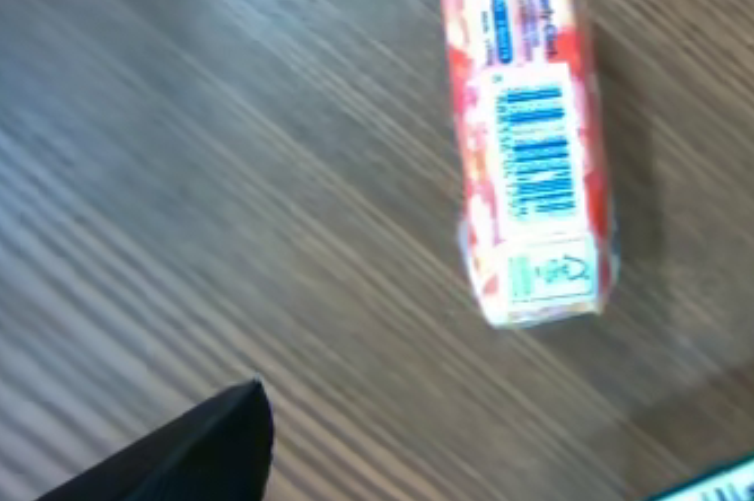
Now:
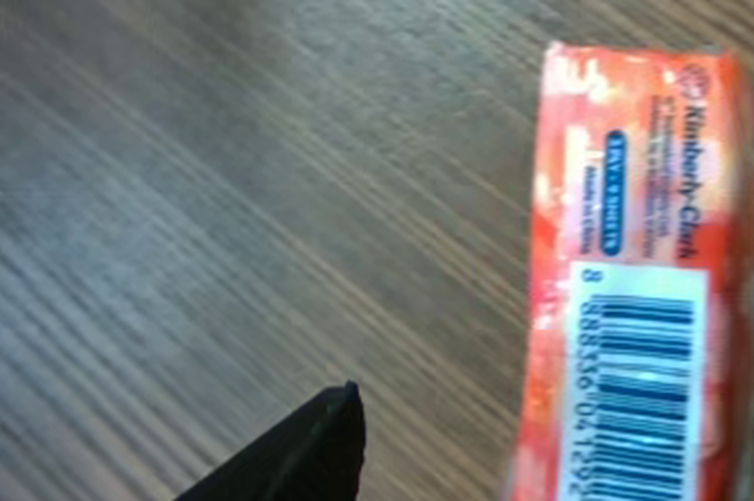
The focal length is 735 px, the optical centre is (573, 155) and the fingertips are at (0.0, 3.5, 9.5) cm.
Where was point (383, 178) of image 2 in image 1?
[300, 38]
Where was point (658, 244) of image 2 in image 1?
[534, 52]
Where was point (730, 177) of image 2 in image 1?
[570, 5]
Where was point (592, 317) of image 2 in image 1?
[502, 104]
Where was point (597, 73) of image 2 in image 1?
out of view
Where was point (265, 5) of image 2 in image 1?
out of view
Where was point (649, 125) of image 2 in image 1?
out of view
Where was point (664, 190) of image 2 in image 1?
[532, 18]
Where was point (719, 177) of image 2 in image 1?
[563, 5]
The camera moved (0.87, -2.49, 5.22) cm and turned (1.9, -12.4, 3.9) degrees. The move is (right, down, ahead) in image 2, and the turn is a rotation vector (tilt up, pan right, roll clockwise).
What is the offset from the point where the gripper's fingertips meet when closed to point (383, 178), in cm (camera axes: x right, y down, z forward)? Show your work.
Match in image 1: (300, 38)
Lens distortion: small
Corrected for the turn = (300, 38) rotated by (-1.9, 12.4, -3.9) degrees = (465, 81)
Shift in y = 81 − 178 = -97 px
Pixels from centre = 81 − 155 = -74 px
Depth = (focal length × move down − pixels from centre × move ahead) ÷ shift = (735 × (-2.49) − (-74) × 5.22) ÷ (-97) = (-1830.15 − (-386.28)) ÷ (-97) = -1443.87 ÷ (-97) = 14.9 cm
Right of the camera = (x − centre x) × depth ÷ focal length = (383 − 573) × 14.9 ÷ 735 = -3.9 cm
Down from the camera = (y − centre y) × depth ÷ focal length = (178 − 155) × 14.9 ÷ 735 = 0.5 cm
Offset = (right, down, depth) − fingertips = (-3.9, 0.5, 14.9) − (0.0, 3.5, 9.5) = (-3.9, -3.0, 5.4) cm
Between the fingers? no
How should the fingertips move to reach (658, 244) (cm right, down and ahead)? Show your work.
Match in image 1: (534, 52)
Lens distortion: small
Corrected for the turn = (534, 52) rotated by (-1.9, 12.4, -3.9) degrees = (688, 73)
Shift in y = 73 − 244 = -171 px
Pixels from centre = 73 − 155 = -82 px
Depth = (focal length × move down − pixels from centre × move ahead) ÷ shift = (735 × (-2.49) − (-82) × 5.22) ÷ (-171) = (-1830.15 − (-428.04)) ÷ (-171) = -1402.11 ÷ (-171) = 8.2 cm
Right of the camera = (x − centre x) × depth ÷ focal length = (658 − 573) × 8.2 ÷ 735 = 0.9 cm
Down from the camera = (y − centre y) × depth ÷ focal length = (244 − 155) × 8.2 ÷ 735 = 1.0 cm
Offset = (right, down, depth) − fingertips = (0.9, 1.0, 8.2) − (0.0, 3.5, 9.5) = (0.9, -2.5, -1.3) cm
Between the fingers? no
